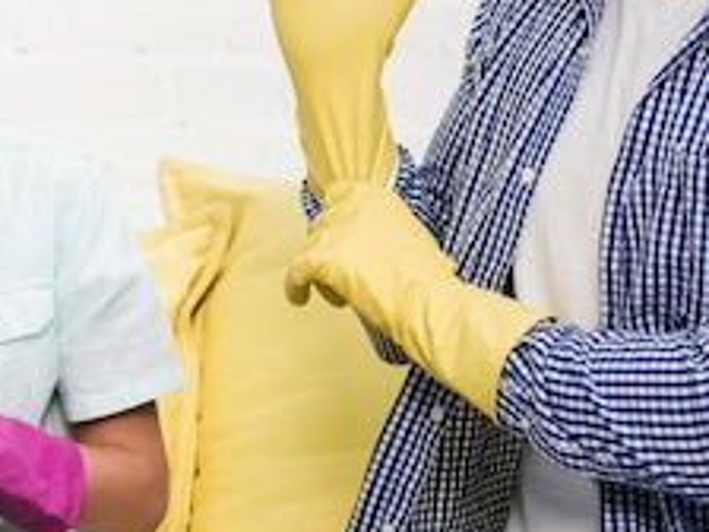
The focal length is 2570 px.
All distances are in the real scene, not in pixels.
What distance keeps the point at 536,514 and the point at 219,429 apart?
20.0 inches

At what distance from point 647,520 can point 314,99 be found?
16.3 inches

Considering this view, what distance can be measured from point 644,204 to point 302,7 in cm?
33

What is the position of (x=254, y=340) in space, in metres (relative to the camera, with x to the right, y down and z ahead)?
(-0.09, 0.07, 2.32)

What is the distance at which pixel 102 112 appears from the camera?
9.60ft

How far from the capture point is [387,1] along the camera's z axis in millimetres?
1938

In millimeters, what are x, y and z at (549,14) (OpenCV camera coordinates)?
(147, -190, 1950)

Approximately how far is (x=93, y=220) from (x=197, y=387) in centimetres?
30

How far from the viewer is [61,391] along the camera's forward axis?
81.3 inches

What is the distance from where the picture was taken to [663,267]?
1.76 meters

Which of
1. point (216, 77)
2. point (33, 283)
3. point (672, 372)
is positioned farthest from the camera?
point (216, 77)

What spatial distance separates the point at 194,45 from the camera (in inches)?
115

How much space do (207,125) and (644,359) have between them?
1.34 meters

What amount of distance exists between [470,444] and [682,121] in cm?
31

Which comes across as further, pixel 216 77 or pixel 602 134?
pixel 216 77

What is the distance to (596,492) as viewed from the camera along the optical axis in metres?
1.83

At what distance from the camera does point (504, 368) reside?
169 cm

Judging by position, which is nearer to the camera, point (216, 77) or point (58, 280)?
point (58, 280)

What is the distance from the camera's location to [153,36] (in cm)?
292

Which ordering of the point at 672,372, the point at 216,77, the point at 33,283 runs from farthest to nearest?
1. the point at 216,77
2. the point at 33,283
3. the point at 672,372

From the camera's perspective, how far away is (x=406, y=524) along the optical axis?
76.6 inches

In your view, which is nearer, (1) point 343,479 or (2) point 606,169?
(2) point 606,169

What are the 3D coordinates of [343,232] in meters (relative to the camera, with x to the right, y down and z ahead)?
(-0.01, -0.02, 1.82)
